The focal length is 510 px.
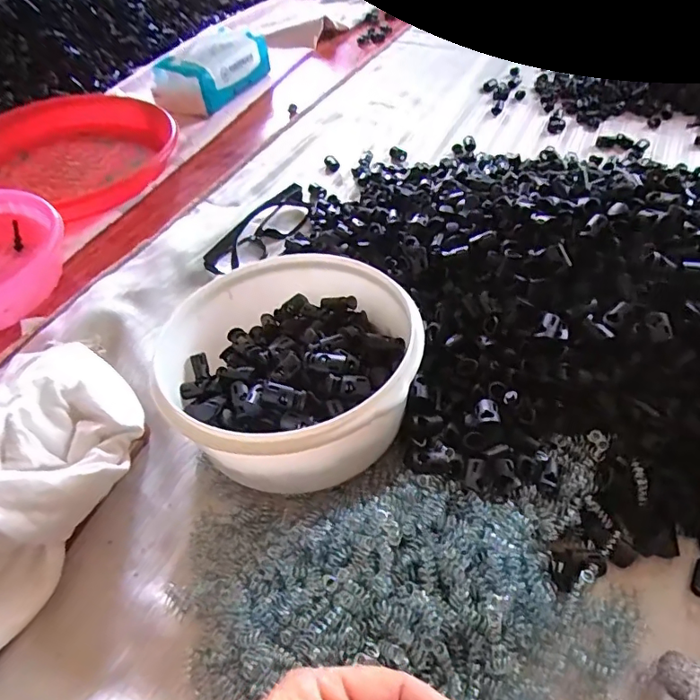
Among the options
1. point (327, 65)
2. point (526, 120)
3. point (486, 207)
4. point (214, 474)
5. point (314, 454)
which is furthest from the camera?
point (327, 65)

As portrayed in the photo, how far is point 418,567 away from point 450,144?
50.7 centimetres

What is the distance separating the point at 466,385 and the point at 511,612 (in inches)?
5.18

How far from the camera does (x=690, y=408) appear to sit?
0.296 meters

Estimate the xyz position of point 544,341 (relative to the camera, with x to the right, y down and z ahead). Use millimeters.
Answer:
(119, -5, 313)

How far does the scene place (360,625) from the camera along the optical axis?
0.849 ft

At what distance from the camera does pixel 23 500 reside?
279 millimetres

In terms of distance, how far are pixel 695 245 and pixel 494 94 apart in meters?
0.458

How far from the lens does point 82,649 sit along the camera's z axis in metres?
0.279

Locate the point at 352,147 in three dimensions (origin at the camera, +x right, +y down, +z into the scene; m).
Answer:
(0.003, -0.243, 0.614)

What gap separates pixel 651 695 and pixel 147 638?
0.262 m

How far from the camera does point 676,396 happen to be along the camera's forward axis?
0.979 ft

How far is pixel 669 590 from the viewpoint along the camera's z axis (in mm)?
283

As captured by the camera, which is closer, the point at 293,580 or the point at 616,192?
the point at 293,580

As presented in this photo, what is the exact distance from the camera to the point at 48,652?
279 millimetres

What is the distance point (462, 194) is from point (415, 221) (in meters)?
0.046

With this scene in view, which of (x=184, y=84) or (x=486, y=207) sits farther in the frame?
(x=184, y=84)

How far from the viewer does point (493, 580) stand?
0.262 meters

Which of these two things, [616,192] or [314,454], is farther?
[616,192]

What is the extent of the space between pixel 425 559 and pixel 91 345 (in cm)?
29.9

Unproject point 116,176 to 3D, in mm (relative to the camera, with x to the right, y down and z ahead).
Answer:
(-277, -206, 605)

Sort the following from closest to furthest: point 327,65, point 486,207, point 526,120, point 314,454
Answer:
point 314,454
point 486,207
point 526,120
point 327,65

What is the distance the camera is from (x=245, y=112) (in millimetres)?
726
